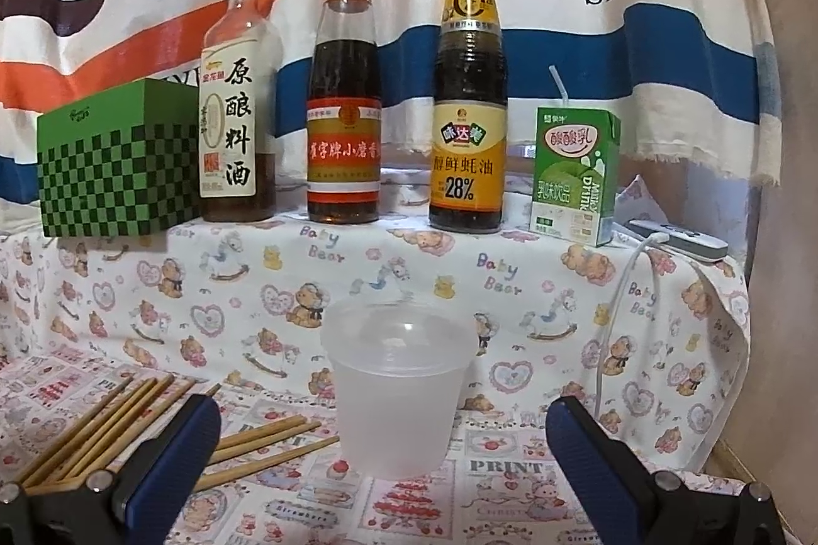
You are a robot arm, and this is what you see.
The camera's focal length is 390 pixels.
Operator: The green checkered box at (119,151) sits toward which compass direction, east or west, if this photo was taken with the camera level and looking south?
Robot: east
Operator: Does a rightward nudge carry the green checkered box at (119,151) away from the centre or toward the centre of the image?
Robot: toward the centre
